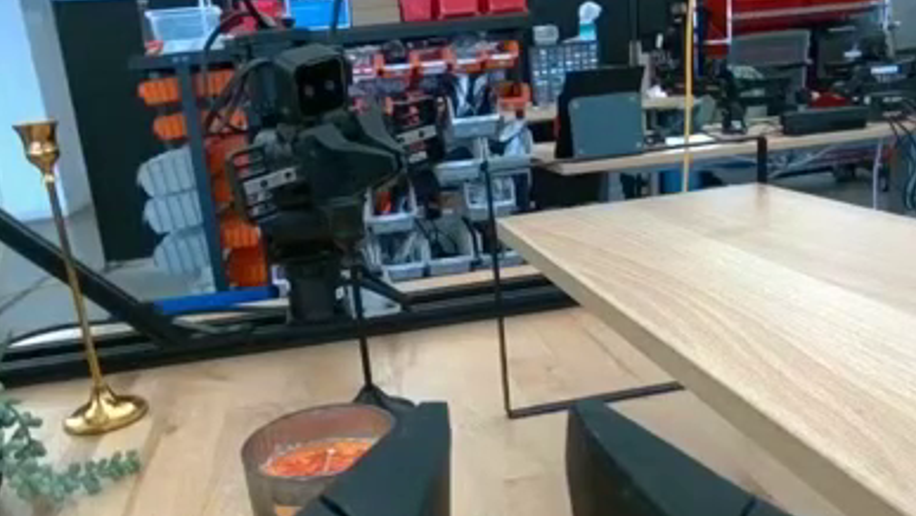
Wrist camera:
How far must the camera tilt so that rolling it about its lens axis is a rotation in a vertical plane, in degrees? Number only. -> 13
